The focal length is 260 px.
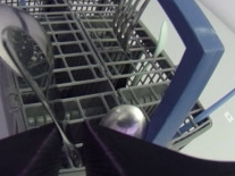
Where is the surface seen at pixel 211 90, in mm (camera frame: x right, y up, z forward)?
(166, -7, 434)

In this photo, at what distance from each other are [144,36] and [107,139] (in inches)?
7.47

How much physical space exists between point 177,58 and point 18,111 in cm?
35.8

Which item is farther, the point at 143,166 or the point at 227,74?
the point at 227,74

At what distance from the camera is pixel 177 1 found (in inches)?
4.64

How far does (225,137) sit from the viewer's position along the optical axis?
0.372 meters

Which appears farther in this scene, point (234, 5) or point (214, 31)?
point (234, 5)

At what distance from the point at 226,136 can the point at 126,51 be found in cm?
23.9

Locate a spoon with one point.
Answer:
(16, 50)

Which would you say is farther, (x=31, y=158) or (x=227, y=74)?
(x=227, y=74)

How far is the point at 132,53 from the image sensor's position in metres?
0.239

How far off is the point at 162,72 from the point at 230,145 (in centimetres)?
22.1

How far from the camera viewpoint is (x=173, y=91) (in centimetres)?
13.0

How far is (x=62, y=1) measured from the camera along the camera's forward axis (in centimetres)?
25.2

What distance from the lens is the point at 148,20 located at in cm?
51.4

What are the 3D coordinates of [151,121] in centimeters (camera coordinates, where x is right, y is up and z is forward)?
(2.0, -1.9, 14.7)

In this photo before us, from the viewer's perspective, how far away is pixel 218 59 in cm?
11.6

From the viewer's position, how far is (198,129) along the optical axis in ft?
0.662
